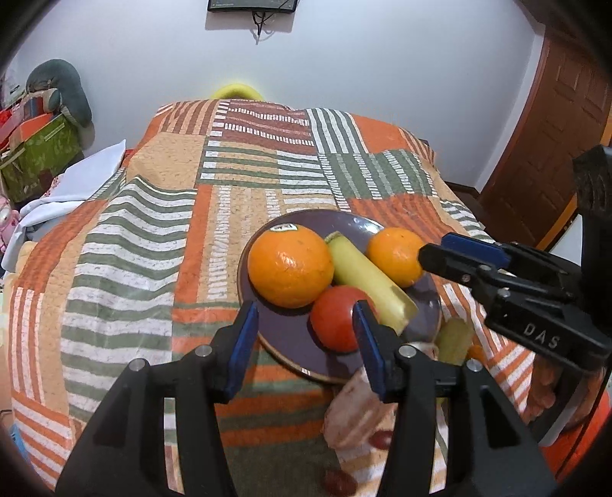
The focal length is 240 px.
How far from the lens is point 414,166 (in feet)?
1.31

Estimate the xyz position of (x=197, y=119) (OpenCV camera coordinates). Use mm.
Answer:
(-195, -226, 342)

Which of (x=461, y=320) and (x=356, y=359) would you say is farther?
(x=461, y=320)

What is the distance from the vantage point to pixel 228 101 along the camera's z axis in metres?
0.42

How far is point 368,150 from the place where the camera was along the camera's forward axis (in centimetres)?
43.6

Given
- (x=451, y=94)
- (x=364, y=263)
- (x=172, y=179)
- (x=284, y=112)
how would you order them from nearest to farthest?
(x=364, y=263) < (x=172, y=179) < (x=284, y=112) < (x=451, y=94)

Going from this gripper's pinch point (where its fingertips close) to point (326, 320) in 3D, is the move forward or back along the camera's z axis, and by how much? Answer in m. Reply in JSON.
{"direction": "forward", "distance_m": 0.019}

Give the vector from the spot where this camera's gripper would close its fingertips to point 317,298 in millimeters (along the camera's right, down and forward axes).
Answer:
(8, 3, 40)

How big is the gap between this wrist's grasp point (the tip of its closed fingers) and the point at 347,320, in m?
0.03

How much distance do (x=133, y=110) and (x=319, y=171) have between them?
3.948 feet

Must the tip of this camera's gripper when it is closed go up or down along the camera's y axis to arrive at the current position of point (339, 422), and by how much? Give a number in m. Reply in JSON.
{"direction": "down", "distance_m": 0.072}

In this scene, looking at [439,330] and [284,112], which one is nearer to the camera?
[439,330]

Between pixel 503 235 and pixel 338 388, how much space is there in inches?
82.85

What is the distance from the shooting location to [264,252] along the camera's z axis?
0.16 m

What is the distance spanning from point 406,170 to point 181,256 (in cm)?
38.8

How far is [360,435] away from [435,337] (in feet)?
0.35

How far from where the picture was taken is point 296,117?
45.6cm

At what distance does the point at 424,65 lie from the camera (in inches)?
36.57

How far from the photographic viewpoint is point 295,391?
0.14m

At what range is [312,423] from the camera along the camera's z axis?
0.13 m

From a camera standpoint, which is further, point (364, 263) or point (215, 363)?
point (364, 263)

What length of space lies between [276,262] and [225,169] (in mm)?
224

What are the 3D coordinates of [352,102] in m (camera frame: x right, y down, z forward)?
(0.254, -0.796, 1.110)

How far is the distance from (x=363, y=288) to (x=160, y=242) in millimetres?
204

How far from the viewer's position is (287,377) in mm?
152

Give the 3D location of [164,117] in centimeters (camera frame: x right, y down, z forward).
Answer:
(-29.6, -26.9, 36.9)

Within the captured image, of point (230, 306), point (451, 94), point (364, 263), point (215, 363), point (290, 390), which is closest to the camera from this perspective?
point (215, 363)
